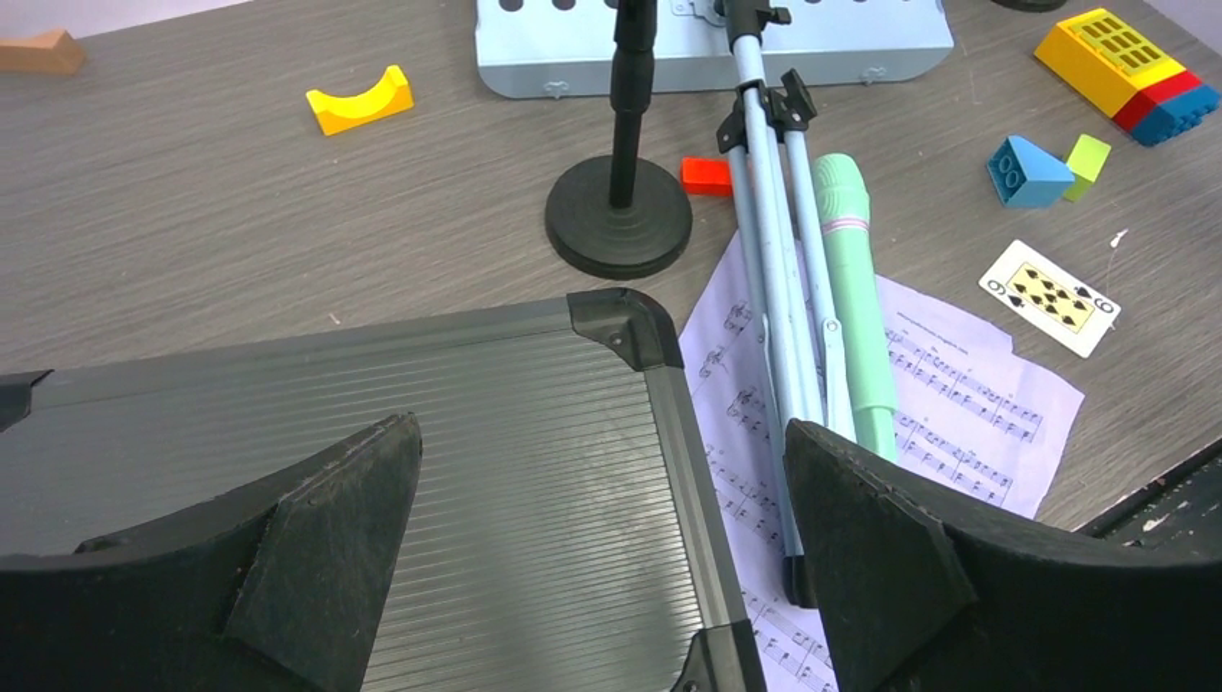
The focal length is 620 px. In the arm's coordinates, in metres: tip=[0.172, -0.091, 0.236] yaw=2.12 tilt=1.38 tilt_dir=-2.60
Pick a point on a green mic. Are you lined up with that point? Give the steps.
Green mic: at (842, 198)
Going straight down, the gripper lands at: (587, 537)
Offset right in the picture ≈ 0.178 m
Offset up in the picture ≈ 0.249 m
Picture right, in the arm's axes = (cos(yaw), sin(yaw)) = (cos(2.12), sin(2.12)) = (-0.522, 0.853)
Picture up, in the arm's axes = (-sin(yaw), cos(yaw)) = (-0.853, -0.522)
Move = offset right × picture right + offset up × picture up = 0.178 × (-0.522, 0.853) + 0.249 × (-0.853, -0.522) = (-0.305, 0.022) m
Target = tip + move = (0.172, -0.091) + (-0.305, 0.022) = (-0.133, -0.069) m
Length of the move = √((-0.305)² + 0.022²) = 0.306 m
Lined up (within 0.02 m)? 0.306 ≥ 0.02, so no
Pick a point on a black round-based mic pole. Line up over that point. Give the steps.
Black round-based mic pole: at (617, 215)
Going straight down, the gripper lands at: (587, 537)
Offset right in the picture ≈ 0.020 m
Offset up in the picture ≈ 0.245 m
Picture right, in the arm's axes = (cos(yaw), sin(yaw)) = (cos(2.12), sin(2.12)) = (-0.522, 0.853)
Picture up, in the arm's axes = (-sin(yaw), cos(yaw)) = (-0.853, -0.522)
Move = offset right × picture right + offset up × picture up = 0.020 × (-0.522, 0.853) + 0.245 × (-0.853, -0.522) = (-0.219, -0.111) m
Target = tip + move = (0.172, -0.091) + (-0.219, -0.111) = (-0.047, -0.202) m
Length of the move = √((-0.219)² + (-0.111)²) = 0.246 m
Lined up to begin with (within 0.02 m)? 0.246 ≥ 0.02, so no
